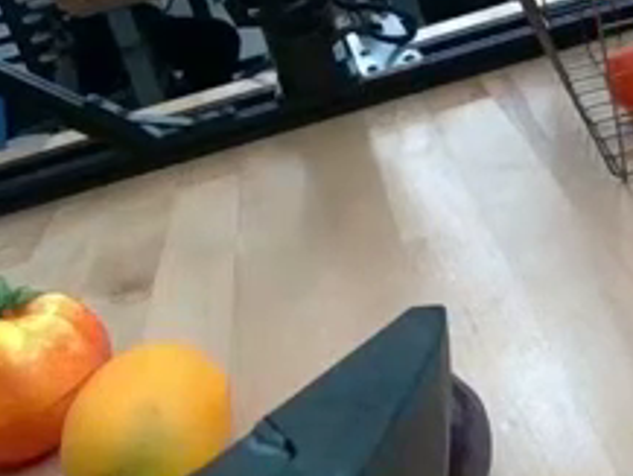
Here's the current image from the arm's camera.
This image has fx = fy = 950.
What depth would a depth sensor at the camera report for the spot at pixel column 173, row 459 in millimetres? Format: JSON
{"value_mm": 359}
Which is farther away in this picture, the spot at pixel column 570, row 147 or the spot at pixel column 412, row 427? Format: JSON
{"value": "spot at pixel column 570, row 147"}
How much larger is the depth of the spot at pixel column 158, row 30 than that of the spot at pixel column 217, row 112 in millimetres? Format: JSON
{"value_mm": 1559}
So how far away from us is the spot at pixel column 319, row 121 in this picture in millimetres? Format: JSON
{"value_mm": 773}
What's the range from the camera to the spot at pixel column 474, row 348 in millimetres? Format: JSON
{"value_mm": 404}
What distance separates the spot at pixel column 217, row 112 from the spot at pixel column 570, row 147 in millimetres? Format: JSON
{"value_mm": 319}
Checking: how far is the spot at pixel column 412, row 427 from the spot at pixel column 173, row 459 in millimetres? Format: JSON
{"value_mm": 290}
